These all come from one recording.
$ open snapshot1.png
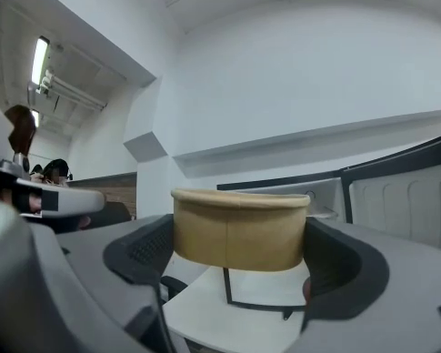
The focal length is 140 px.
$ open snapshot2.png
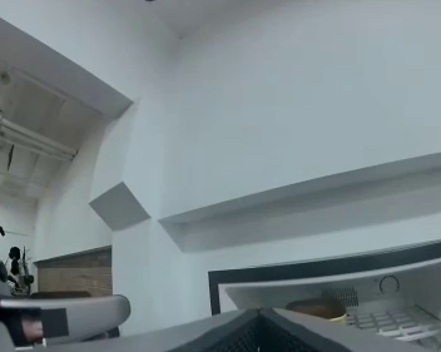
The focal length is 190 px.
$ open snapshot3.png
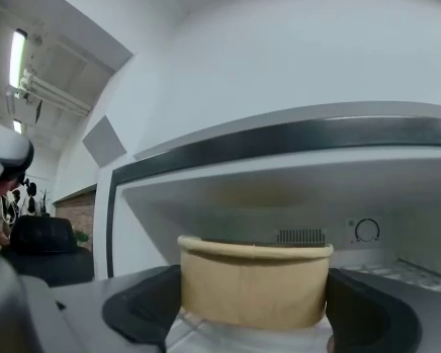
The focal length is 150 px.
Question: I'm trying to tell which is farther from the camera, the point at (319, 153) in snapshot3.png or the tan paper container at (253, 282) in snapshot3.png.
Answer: The point at (319, 153) in snapshot3.png.

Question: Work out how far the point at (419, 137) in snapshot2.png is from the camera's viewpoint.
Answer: 15.4 in.

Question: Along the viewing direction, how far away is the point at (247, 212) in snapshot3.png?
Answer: 11.7 in.

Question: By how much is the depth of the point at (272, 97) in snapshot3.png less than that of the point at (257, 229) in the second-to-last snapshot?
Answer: 12.3 in.

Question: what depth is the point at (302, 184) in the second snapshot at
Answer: 22.7 in.

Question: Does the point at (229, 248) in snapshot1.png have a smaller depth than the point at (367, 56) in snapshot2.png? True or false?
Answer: True.

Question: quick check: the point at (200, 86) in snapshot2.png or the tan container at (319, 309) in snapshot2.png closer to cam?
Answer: The tan container at (319, 309) in snapshot2.png.

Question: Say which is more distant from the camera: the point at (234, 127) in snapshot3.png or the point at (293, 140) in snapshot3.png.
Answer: The point at (234, 127) in snapshot3.png.

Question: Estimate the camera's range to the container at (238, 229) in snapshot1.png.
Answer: 2.7 in.

